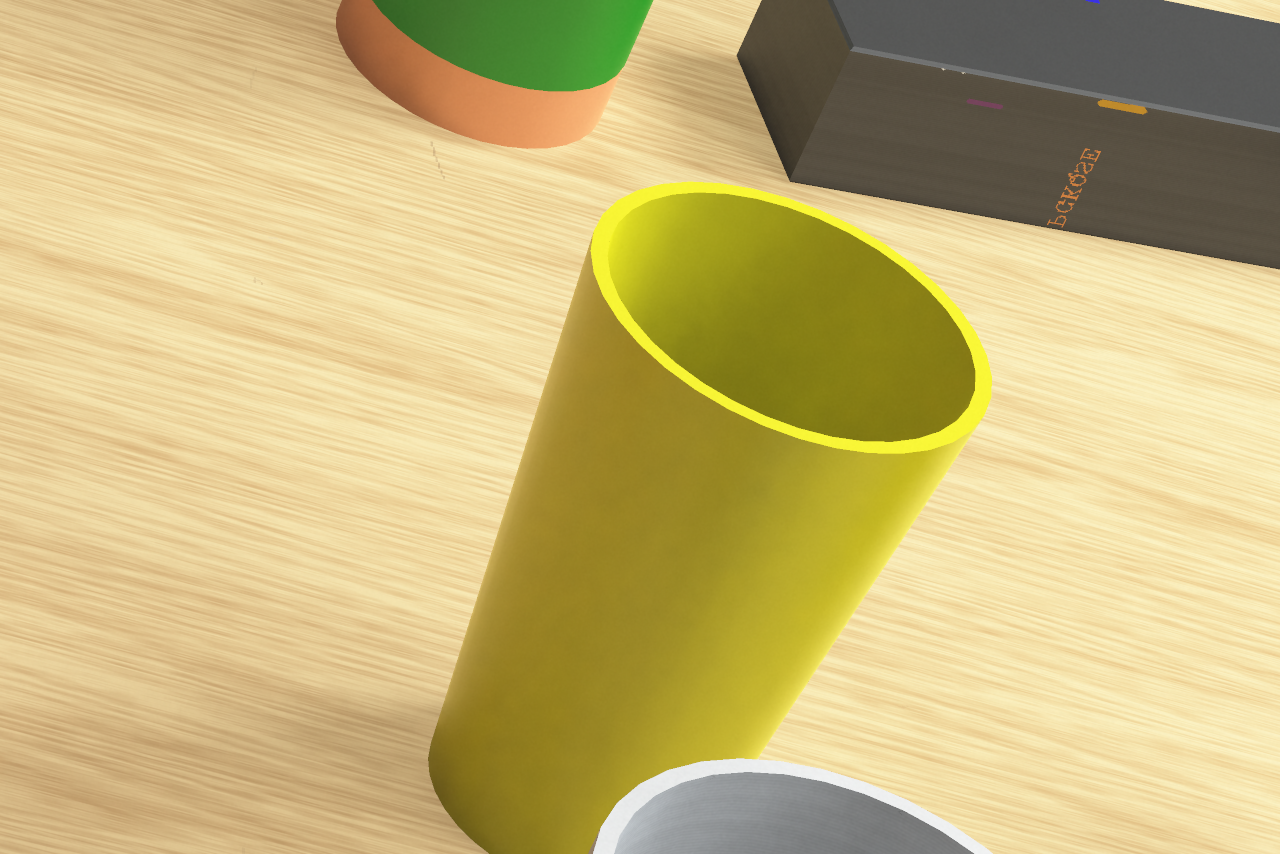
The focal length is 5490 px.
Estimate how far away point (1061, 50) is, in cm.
119.0
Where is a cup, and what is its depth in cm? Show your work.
Pixel: (696, 502)
Edges: (513, 486), (863, 597)
Apparent span = sqrt((863 - 513)^2 + (597 - 486)^2) = 367 px
True span: about 6.2 cm
Distance = focal length * true span / apparent span = 5490 * 6.2 / 367 = 92.7 cm
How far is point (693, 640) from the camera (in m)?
0.92
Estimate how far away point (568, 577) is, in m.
0.92
